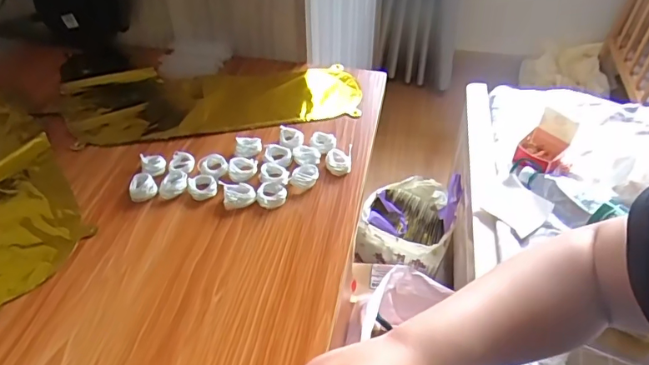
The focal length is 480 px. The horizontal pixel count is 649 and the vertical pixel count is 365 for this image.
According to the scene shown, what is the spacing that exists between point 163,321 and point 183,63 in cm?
39.9

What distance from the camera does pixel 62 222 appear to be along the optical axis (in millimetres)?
461

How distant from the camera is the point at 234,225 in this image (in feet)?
1.517

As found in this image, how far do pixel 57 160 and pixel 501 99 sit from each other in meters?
0.974

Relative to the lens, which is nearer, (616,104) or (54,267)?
(54,267)

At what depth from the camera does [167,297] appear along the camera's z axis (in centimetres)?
40.3

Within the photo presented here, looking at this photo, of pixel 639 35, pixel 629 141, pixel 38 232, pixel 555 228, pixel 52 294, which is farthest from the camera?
pixel 639 35

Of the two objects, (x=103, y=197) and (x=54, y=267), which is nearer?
(x=54, y=267)

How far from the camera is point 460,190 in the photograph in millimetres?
1211

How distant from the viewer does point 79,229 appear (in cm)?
45.3

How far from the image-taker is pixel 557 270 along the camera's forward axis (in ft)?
1.286

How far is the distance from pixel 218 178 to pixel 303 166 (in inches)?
3.47

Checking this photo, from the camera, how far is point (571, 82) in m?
1.755

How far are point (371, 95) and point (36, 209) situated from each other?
0.409 metres

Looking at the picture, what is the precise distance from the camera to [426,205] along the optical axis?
1323 millimetres

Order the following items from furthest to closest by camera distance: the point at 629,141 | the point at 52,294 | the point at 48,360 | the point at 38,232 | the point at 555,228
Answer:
the point at 629,141
the point at 555,228
the point at 38,232
the point at 52,294
the point at 48,360

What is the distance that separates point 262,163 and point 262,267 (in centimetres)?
13.3

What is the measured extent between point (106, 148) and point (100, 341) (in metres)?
0.242

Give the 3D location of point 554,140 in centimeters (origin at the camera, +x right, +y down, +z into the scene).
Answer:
(48.6, -8.9, 102.2)

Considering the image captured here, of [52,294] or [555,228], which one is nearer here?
[52,294]

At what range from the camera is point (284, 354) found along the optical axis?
363 millimetres

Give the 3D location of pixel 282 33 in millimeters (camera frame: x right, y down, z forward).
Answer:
(-58, -205, 667)

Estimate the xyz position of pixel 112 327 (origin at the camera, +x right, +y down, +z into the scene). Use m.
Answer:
(-0.168, 0.115, 0.383)
